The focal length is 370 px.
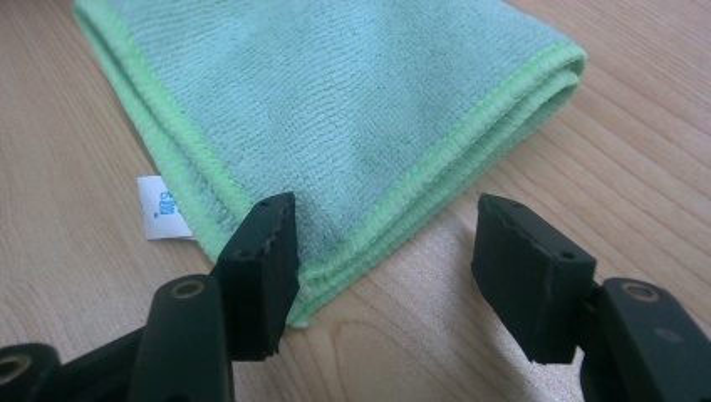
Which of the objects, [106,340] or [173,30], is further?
[173,30]

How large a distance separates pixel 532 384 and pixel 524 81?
0.084 m

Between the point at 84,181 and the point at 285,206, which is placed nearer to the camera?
the point at 285,206

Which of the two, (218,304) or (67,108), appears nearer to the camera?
(218,304)

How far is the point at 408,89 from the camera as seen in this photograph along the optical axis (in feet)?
0.384

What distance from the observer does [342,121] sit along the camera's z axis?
103 millimetres

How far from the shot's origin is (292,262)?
0.288 feet

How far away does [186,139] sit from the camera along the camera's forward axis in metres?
0.110

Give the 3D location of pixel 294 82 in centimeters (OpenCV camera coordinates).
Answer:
(-1.8, -3.7, 11.2)

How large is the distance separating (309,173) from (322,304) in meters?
0.039

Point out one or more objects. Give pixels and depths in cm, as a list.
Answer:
- cloth [352, 92]: 10.6 cm
- white label [160, 206]: 12.3 cm

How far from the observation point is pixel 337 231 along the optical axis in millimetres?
96

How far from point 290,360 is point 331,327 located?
0.047 feet

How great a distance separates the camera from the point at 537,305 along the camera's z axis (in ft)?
0.226

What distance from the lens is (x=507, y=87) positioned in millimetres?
105

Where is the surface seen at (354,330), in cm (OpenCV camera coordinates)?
(0.0, 3.7, 10.5)

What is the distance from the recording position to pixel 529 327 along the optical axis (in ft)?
0.235

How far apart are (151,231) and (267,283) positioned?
2.85 inches
